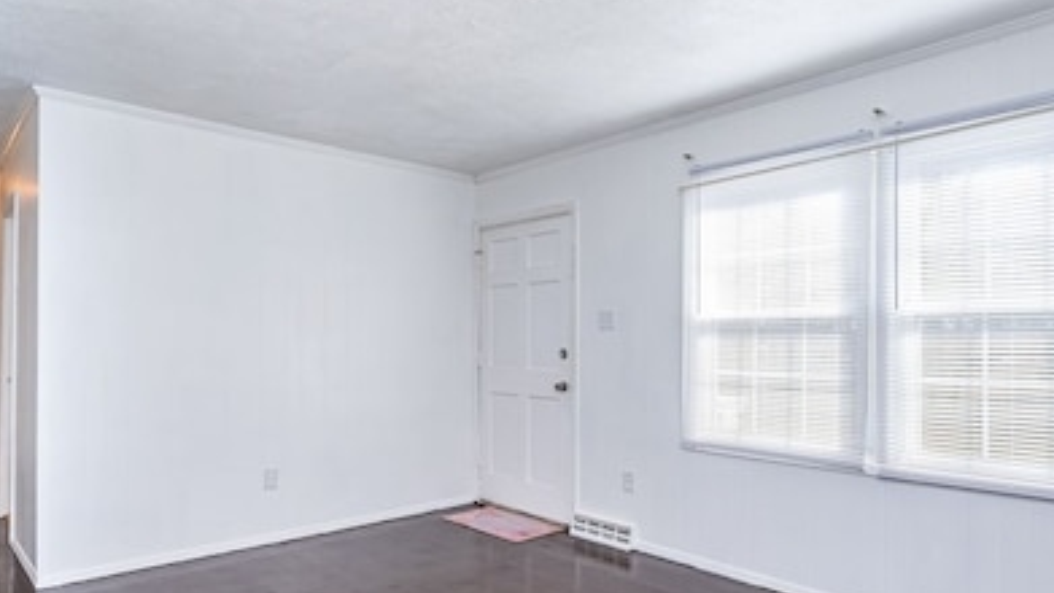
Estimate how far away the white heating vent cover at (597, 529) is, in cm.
470.5
